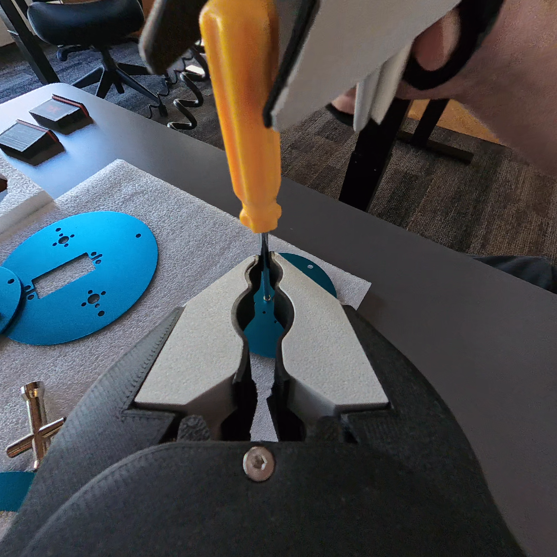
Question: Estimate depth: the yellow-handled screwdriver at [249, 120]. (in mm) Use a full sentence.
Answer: The z-distance from the camera to the yellow-handled screwdriver at [249, 120] is 71 mm.

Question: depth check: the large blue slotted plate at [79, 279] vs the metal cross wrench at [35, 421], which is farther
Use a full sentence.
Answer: Measured from the camera, the farther of the large blue slotted plate at [79, 279] and the metal cross wrench at [35, 421] is the large blue slotted plate.

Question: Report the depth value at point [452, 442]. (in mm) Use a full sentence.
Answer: The estimated depth of point [452, 442] from the camera is 58 mm.

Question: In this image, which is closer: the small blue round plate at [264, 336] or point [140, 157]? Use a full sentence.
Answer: Of the small blue round plate at [264, 336] and point [140, 157], nearest the camera position is the small blue round plate at [264, 336].

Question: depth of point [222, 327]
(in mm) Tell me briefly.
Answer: The camera sees point [222, 327] at a depth of 86 mm.

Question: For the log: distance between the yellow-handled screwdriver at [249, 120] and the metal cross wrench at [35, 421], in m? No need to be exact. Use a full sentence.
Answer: The yellow-handled screwdriver at [249, 120] and the metal cross wrench at [35, 421] are 0.18 m apart.

